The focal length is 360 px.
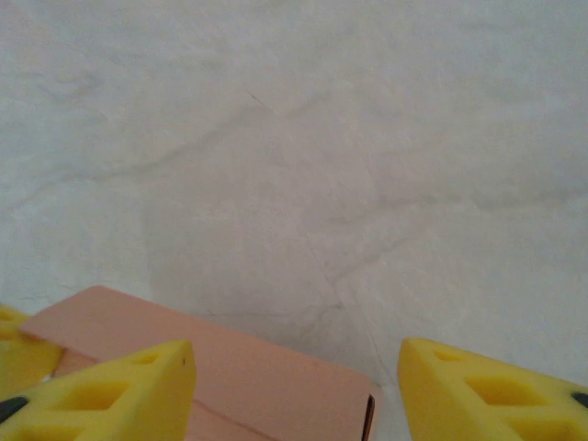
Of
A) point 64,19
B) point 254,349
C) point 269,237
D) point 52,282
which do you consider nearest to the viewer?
point 254,349

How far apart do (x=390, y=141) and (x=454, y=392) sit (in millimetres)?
237

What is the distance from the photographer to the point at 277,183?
292 mm

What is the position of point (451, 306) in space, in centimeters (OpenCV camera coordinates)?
(10.3, 5.4, 22.9)

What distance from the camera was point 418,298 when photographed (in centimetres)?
23.6

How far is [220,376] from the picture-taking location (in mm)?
140

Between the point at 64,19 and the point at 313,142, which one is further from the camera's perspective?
the point at 64,19

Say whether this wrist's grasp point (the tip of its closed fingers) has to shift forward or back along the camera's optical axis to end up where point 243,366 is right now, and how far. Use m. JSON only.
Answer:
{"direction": "forward", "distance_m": 0.053}

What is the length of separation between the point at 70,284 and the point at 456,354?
13.12 inches

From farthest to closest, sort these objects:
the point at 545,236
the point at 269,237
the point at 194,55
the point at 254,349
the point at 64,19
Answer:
the point at 64,19, the point at 194,55, the point at 269,237, the point at 545,236, the point at 254,349

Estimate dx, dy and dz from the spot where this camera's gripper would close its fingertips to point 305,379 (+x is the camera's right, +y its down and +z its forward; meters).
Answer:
(0.005, 0.027, 0.048)

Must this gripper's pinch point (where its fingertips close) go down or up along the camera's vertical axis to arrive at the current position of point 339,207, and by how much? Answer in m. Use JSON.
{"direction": "up", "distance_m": 0.046}

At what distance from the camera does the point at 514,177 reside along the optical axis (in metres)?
0.243

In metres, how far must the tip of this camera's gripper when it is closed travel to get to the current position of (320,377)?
0.057

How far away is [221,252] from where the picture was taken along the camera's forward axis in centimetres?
28.6

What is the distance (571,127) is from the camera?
0.798 feet

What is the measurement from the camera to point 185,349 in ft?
0.288

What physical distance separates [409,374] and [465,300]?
165 millimetres

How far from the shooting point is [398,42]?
303 millimetres

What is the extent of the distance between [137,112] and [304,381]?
0.324 meters

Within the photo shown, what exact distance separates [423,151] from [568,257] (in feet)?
0.374

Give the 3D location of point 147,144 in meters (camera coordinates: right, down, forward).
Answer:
(-0.136, -0.074, 0.345)

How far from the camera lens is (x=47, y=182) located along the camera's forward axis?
0.367 metres

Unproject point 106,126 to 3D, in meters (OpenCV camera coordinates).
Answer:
(-0.189, -0.098, 0.369)

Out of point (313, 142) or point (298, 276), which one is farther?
point (313, 142)

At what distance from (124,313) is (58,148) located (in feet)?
0.963

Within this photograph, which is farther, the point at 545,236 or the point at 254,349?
the point at 545,236
